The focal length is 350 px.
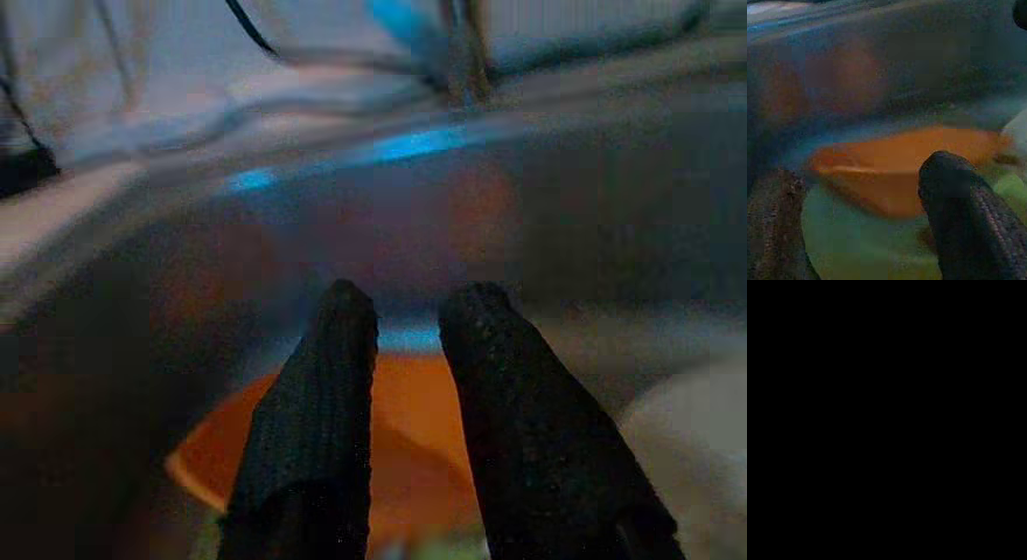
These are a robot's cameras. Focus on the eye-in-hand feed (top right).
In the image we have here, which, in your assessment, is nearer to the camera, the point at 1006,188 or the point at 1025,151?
the point at 1006,188

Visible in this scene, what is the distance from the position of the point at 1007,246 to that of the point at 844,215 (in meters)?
0.283

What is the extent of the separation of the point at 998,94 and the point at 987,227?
18.07 inches

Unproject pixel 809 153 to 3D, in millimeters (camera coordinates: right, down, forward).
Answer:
(-95, 16, 419)

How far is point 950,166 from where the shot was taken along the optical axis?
94 mm

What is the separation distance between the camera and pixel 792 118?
0.400m

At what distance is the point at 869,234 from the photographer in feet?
1.031

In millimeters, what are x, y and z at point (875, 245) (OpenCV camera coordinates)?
(-10, 92, 303)

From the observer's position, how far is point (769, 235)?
65 mm

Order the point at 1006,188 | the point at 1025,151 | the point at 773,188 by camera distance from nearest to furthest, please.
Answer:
the point at 773,188
the point at 1006,188
the point at 1025,151

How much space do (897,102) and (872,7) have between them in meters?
0.123

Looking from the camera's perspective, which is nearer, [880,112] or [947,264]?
[947,264]

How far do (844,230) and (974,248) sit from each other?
0.860 ft

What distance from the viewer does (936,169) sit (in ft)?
0.322

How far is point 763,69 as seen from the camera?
363 mm

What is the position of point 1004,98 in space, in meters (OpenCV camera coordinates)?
(0.157, -0.056, 0.502)

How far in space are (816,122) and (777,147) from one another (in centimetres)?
6.0

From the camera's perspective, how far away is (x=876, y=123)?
467 mm

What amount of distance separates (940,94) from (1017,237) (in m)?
0.435

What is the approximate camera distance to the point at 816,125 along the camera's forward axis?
1.395ft

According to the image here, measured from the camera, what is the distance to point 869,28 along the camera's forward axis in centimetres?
41.2

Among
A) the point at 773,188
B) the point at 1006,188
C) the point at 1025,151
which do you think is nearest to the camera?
the point at 773,188

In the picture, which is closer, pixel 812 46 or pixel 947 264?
pixel 947 264
